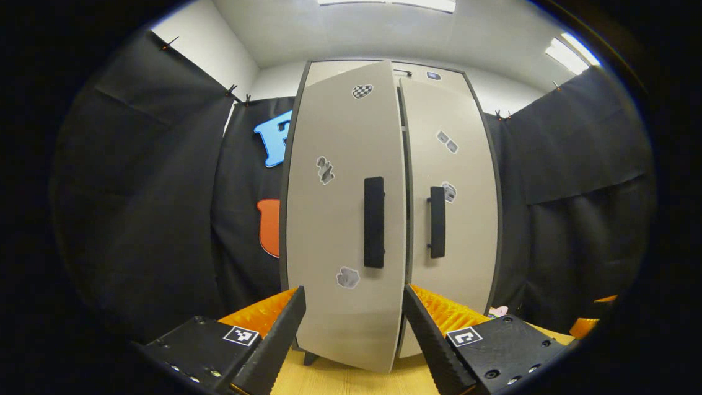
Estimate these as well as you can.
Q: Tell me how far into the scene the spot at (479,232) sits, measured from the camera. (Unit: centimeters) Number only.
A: 33
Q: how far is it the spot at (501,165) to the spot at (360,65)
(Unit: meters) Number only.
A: 0.93
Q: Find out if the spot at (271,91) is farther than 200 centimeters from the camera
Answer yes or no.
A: no
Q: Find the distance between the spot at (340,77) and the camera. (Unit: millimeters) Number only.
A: 369
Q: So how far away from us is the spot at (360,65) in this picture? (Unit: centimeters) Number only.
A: 46
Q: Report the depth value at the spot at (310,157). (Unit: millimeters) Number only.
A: 374
